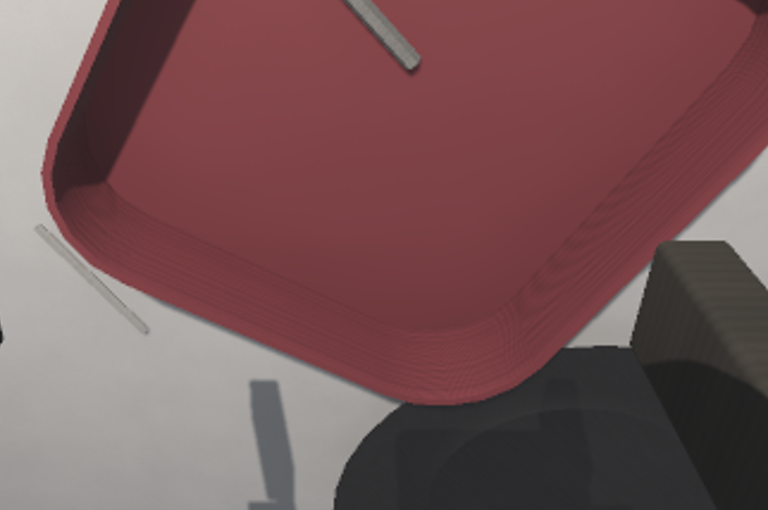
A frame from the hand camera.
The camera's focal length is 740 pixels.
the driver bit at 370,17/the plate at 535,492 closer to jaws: driver bit
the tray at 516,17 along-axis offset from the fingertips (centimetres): 17.3
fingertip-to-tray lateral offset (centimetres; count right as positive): 6.9
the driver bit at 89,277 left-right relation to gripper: left
